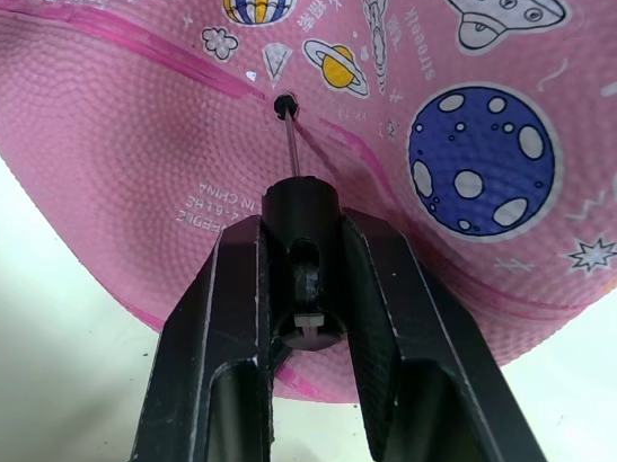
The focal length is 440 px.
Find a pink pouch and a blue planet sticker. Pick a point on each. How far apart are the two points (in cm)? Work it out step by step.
Pink pouch: at (122, 62), depth ≈ 9.7 cm
Blue planet sticker: at (483, 160), depth ≈ 7.1 cm
Difference across the image ≈ 7.0 cm
Depth difference = 9.7 - 7.1 = 2.6 cm
Straight-line distance = √(difference across the image² + depth difference²) = √(7.0² + 2.6²) = 7.5 cm
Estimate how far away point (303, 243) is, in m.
0.083
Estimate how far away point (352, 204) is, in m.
0.107
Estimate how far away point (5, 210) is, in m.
0.190
